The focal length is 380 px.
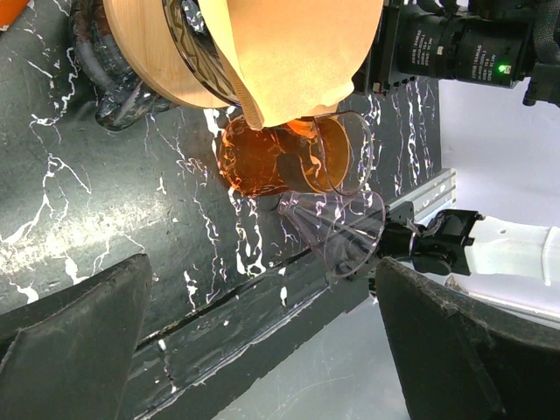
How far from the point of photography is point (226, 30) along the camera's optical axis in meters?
0.159

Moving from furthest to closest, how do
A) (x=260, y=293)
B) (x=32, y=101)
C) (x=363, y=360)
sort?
1. (x=363, y=360)
2. (x=260, y=293)
3. (x=32, y=101)

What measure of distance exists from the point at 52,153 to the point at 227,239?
184 mm

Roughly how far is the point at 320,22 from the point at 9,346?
0.628ft

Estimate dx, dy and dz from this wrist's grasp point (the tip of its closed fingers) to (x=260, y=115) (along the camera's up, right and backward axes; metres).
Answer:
(0.064, -0.002, -0.030)

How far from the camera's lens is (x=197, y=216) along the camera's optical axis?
37.1 centimetres

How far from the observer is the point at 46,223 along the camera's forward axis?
276 mm

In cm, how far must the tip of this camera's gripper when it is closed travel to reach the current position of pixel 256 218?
27.9

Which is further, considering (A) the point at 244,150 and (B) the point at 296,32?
(A) the point at 244,150

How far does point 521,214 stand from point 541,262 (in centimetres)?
34.1

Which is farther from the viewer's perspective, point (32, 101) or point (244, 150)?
point (244, 150)

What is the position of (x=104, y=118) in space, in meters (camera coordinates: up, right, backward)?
(0.062, -0.120, -0.253)

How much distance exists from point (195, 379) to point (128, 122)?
10.76 inches

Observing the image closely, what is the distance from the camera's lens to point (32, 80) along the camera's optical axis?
26.1 cm

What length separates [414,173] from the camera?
27.10 inches

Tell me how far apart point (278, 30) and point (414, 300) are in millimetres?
164

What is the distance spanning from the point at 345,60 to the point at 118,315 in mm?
152

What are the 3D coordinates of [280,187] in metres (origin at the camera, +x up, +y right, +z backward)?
(0.021, 0.000, -0.360)

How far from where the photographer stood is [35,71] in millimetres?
262

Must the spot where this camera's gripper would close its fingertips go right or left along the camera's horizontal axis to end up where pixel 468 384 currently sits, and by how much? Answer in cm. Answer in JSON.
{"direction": "right", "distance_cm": 4.7}

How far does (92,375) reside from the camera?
9.7 centimetres

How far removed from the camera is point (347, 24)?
0.621ft

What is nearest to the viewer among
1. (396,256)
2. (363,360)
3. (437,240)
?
(437,240)

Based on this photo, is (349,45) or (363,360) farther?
(363,360)

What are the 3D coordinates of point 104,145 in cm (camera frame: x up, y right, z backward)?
(5.2, -14.2, -30.1)

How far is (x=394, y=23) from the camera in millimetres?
345

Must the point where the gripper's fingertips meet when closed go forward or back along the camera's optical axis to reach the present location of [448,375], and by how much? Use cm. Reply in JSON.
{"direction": "back", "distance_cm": 5.9}
